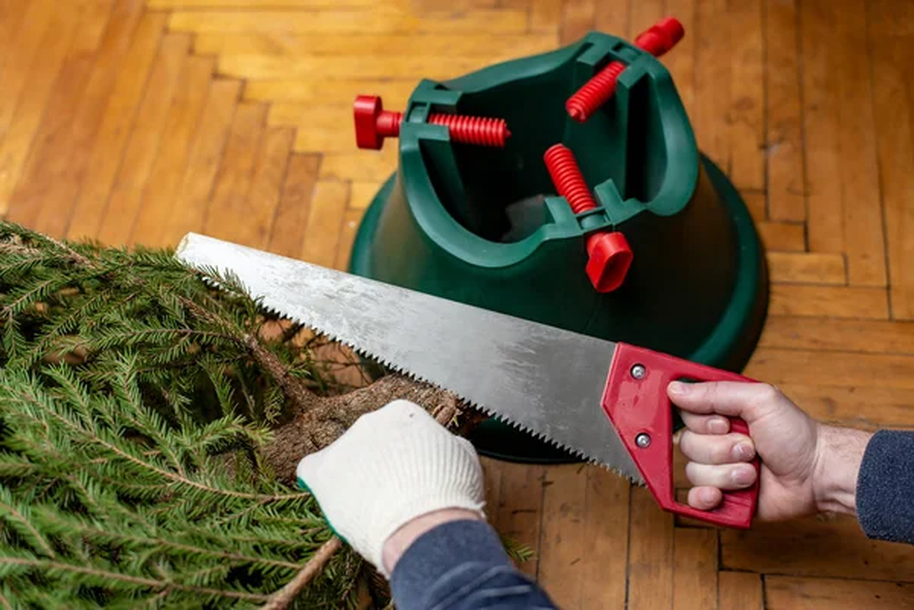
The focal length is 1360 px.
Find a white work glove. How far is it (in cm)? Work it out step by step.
Location: (392, 476)
Edges: (316, 497), (476, 453)
Size in the image = √((476 − 316)² + (497 − 453)²) = 166 px
Physical size ≈ 10.9 cm
Depth = focal length × physical size ÷ size in the image = 1360 × 10.9 ÷ 166 = 89.3 cm
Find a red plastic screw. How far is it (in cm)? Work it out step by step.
Location: (392, 122)
Edges: (355, 121), (509, 133)
Size in the image = √((509 − 355)² + (133 − 121)²) = 154 px
Physical size ≈ 12.7 cm
Depth = focal length × physical size ÷ size in the image = 1360 × 12.7 ÷ 154 = 112.2 cm
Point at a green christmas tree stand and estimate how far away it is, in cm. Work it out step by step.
Location: (543, 237)
Edges: (366, 151), (765, 285)
Size in the image = √((765 − 366)² + (285 − 151)²) = 421 px
Physical size ≈ 34.7 cm
Depth = focal length × physical size ÷ size in the image = 1360 × 34.7 ÷ 421 = 112.1 cm
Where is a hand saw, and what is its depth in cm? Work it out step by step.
Location: (497, 366)
Edges: (182, 243), (757, 467)
Size in the image = √((757 − 182)² + (467 − 243)²) = 617 px
Physical size ≈ 45.4 cm
Depth = focal length × physical size ÷ size in the image = 1360 × 45.4 ÷ 617 = 100.1 cm
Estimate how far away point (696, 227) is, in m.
1.108
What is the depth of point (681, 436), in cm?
101.9
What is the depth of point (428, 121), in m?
1.111
